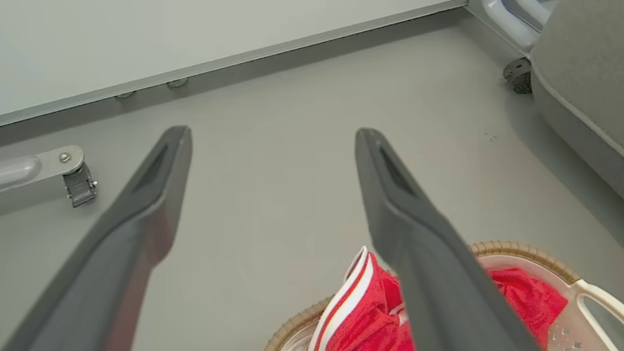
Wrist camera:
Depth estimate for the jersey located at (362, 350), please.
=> 32.5 cm
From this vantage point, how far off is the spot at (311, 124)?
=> 66.7 cm
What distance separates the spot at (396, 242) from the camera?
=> 8.7 cm
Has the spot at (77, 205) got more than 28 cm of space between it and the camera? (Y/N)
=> Y
